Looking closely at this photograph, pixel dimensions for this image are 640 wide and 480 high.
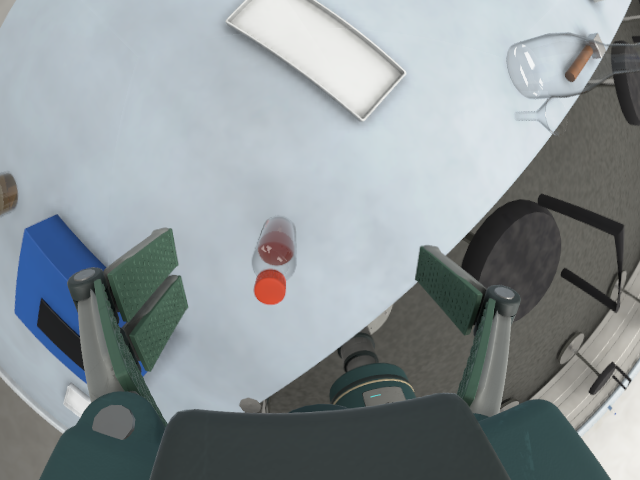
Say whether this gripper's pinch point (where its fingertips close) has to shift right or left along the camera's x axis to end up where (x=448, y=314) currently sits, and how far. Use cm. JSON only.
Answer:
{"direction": "right", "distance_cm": 8.8}

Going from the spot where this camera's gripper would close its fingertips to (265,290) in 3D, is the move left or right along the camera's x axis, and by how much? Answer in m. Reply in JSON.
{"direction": "left", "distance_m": 0.033}

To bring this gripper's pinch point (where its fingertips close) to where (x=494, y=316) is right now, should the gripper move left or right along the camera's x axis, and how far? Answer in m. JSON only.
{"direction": "right", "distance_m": 0.091}

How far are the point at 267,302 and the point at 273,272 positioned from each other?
1.07 inches

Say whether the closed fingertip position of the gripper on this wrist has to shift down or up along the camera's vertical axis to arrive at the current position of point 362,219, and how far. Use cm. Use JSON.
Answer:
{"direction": "up", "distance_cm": 4.8}

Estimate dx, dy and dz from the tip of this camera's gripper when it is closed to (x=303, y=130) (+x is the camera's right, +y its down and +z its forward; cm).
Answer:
(-0.9, -16.5, 16.6)

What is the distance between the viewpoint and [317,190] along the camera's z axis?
371 mm

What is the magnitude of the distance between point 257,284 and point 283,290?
23 millimetres

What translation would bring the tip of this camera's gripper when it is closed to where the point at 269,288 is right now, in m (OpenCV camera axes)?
(-0.030, 0.023, 0.051)

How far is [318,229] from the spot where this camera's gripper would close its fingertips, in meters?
0.219

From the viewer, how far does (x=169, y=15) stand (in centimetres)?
25.4

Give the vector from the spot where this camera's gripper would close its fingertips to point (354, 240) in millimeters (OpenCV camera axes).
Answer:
(65, -18, 227)

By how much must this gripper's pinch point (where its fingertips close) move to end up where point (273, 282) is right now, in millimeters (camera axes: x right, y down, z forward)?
(-26, 18, 49)

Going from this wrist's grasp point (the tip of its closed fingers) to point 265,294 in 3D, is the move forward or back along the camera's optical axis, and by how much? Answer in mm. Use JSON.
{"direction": "forward", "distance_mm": 53}

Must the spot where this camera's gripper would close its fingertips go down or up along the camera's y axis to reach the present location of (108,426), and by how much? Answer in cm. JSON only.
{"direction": "down", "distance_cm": 1.8}

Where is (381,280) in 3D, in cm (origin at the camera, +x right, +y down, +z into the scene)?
(10.0, 6.6, 43.0)

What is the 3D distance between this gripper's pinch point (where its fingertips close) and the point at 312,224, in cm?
21.6

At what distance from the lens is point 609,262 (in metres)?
1.698

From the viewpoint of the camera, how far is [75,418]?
553 millimetres
